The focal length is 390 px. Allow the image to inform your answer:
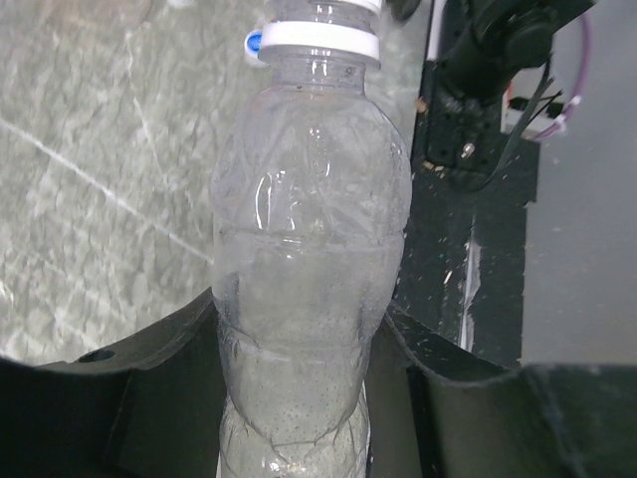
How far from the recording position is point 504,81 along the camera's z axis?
1.145ft

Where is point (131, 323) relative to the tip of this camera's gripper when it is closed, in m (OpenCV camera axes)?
(-0.143, 0.048, 0.161)

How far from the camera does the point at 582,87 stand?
40.8 cm

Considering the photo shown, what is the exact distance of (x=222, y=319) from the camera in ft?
0.328

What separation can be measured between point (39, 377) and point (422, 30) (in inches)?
18.24

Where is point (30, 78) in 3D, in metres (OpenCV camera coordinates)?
(-0.265, -0.151, 0.355)

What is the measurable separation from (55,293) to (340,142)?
317mm

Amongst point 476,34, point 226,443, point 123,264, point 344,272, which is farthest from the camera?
point 123,264

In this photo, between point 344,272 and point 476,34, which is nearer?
point 344,272

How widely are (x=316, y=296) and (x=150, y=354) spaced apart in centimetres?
3.6

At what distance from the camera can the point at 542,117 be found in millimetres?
393

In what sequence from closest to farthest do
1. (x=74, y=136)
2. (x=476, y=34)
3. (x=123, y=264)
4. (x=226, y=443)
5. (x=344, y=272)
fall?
(x=344, y=272), (x=226, y=443), (x=476, y=34), (x=123, y=264), (x=74, y=136)

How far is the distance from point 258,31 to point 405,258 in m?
0.268

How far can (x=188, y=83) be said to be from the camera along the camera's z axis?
369 millimetres

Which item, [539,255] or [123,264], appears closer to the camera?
[123,264]

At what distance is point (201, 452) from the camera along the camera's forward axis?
0.094 m

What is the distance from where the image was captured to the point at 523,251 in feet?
1.163

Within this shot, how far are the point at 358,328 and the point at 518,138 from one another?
14.42 inches

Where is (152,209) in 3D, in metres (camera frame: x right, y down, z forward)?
(-0.142, -0.028, 0.335)

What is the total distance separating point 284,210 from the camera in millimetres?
84

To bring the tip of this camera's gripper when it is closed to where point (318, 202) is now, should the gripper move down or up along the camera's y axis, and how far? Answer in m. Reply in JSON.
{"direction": "up", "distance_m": 0.026}

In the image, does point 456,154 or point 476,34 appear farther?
point 456,154

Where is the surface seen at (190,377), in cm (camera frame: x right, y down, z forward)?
(-2.8, 3.0, 8.5)

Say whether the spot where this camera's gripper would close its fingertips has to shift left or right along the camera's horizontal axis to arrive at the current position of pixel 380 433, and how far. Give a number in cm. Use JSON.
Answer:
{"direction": "right", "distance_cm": 2.1}

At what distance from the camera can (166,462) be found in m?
0.077

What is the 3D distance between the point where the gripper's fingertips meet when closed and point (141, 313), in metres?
0.217

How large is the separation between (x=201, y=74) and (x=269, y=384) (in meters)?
0.356
